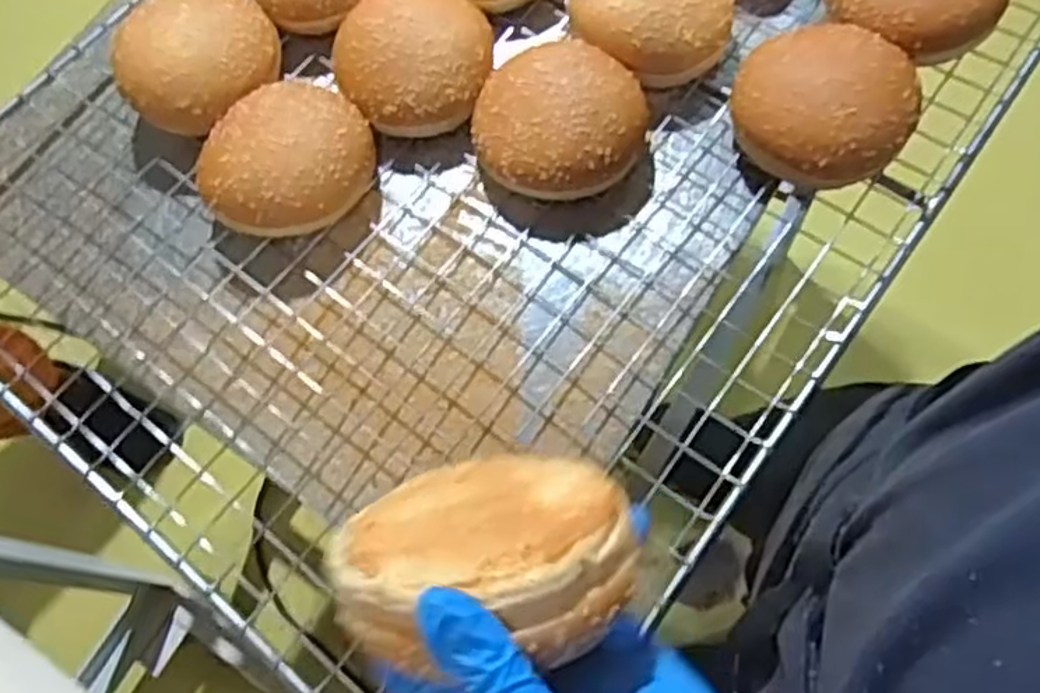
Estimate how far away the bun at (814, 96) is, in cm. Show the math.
Edges: (729, 107), (921, 107)
True size: about 11.7 cm
Apparent size = 921 - 729 = 192 px
Focal length: about 910 px
Distance from the camera = focal length * true size / apparent size = 910 * 11.7 / 192 = 55.5 cm
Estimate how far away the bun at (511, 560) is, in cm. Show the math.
Edges: (324, 560), (639, 560)
True size: about 11.5 cm
Apparent size = 639 - 324 = 315 px
Distance from the camera = focal length * true size / apparent size = 910 * 11.5 / 315 = 33.2 cm
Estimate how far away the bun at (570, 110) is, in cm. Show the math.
Edges: (471, 121), (649, 120)
True size: about 11.2 cm
Apparent size = sqrt((649 - 471)^2 + (121 - 120)^2) = 178 px
Distance from the camera = focal length * true size / apparent size = 910 * 11.2 / 178 = 57.3 cm
